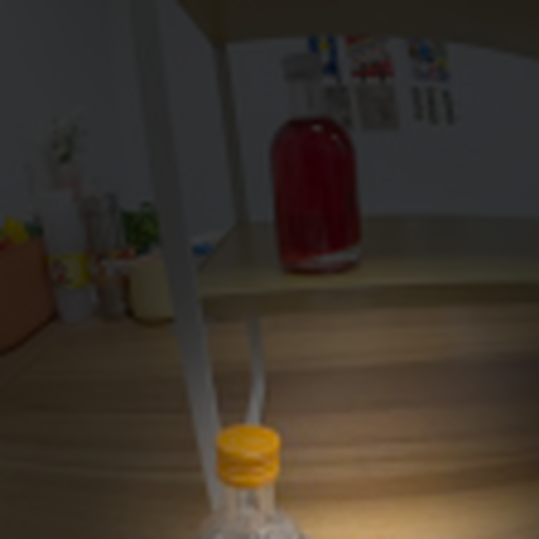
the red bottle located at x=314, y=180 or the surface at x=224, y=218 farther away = surface at x=224, y=218
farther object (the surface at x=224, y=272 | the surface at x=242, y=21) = surface at x=242, y=21
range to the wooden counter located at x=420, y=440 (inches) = 11.6
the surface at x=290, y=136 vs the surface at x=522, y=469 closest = surface at x=290, y=136
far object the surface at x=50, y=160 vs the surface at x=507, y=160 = surface at x=507, y=160
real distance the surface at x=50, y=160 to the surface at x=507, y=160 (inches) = 80.4
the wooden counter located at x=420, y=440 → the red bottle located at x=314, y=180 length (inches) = 9.1
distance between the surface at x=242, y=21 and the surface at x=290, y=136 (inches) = 6.2
